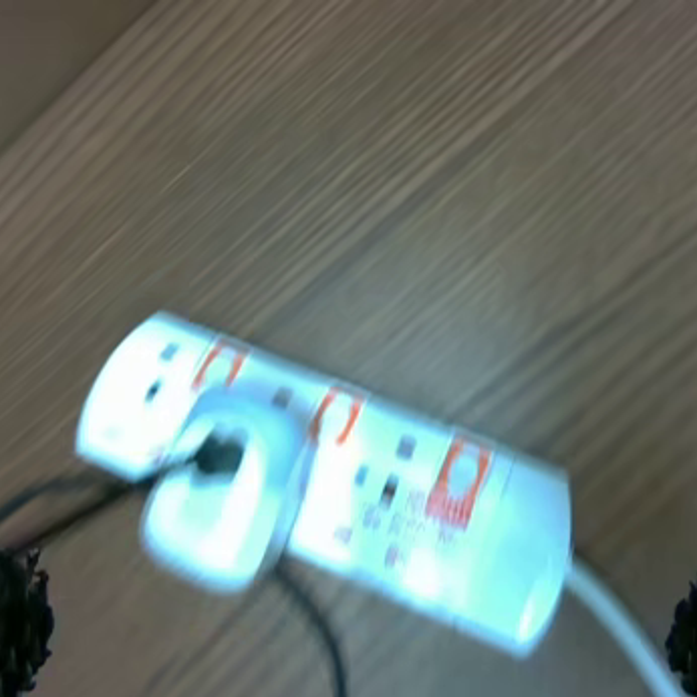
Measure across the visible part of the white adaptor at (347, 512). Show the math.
Physical size ≈ 20.3 cm
Edge pixels: (85, 410), (558, 595)
Size in the image = √((558 - 85)² + (595 - 410)²) = 508 px
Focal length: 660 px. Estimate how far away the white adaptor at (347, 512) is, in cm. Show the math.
Distance from the camera = focal length × physical size / size in the image = 660 × 20.3 / 508 = 26.4 cm
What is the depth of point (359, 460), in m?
0.251
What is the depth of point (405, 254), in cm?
28.4
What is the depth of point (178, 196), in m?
0.309
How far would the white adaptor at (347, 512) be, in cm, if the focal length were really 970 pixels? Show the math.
Distance from the camera = focal length × physical size / size in the image = 970 × 20.3 / 508 = 38.8 cm
